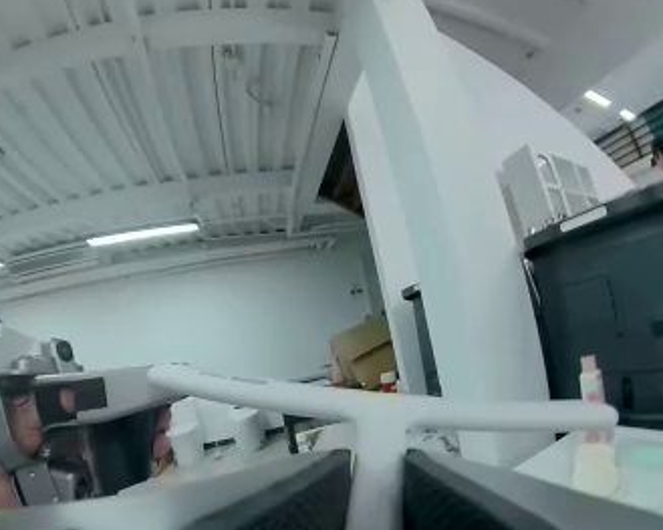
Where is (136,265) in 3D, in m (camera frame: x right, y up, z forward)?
(-2.752, 0.055, 4.017)

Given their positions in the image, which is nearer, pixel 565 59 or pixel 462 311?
pixel 462 311

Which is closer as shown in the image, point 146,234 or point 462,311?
point 462,311

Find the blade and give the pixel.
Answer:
(383, 395)

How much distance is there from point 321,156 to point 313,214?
1384 millimetres

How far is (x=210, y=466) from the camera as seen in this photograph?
10.033 ft

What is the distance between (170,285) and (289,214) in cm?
204.2

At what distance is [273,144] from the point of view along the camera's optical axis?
2.781 meters

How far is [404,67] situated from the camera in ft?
2.909

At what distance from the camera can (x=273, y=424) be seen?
3673 mm

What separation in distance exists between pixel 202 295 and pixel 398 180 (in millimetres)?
3886

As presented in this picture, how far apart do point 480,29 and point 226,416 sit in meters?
6.582

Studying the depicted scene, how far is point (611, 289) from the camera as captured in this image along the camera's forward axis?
0.566 metres

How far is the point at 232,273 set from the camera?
4.359 meters

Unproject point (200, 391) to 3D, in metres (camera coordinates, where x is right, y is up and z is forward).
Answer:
(-0.054, -0.050, 0.114)

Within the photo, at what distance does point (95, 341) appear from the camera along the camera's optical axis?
3763 millimetres

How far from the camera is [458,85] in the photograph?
0.930m

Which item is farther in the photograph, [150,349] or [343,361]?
[150,349]
